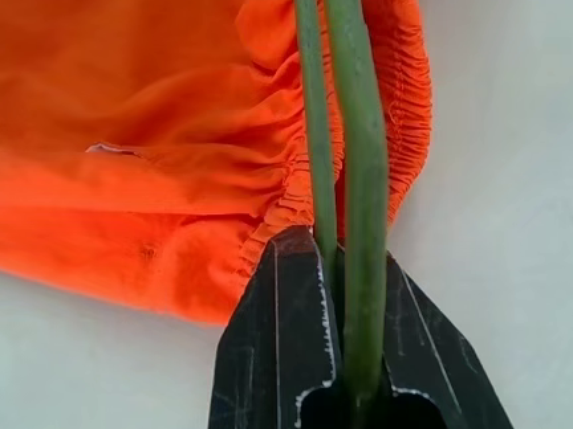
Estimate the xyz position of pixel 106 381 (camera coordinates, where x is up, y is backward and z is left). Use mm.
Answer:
(-52, -161, 56)

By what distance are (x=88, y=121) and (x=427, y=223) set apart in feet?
0.396

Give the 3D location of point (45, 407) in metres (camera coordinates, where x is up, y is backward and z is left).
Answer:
(-0.059, -0.159, 0.074)

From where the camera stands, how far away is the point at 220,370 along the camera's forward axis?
0.202 feet

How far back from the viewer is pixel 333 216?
7.9 centimetres

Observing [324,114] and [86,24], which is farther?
[86,24]

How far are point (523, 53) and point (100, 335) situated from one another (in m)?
0.198

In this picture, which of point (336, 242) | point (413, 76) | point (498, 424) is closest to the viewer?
point (498, 424)

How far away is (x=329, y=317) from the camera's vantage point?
0.065m

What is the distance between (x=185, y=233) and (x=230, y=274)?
0.017 m

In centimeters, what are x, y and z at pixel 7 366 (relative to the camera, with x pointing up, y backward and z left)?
(-4.8, -16.2, 8.8)

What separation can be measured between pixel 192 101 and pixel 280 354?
0.108m

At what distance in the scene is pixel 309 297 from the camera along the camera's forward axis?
6.8 cm

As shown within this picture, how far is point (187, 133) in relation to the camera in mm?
145

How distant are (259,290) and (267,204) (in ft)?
0.166

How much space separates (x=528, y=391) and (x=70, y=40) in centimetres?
19.5

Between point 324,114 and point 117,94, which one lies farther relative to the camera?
point 117,94

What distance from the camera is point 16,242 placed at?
14.3cm

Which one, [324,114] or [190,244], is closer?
[324,114]

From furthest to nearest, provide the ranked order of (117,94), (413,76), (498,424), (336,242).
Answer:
(117,94) → (413,76) → (336,242) → (498,424)

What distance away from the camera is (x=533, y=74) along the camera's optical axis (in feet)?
0.713

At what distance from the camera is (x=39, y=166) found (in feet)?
0.466

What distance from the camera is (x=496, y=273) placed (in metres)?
0.188
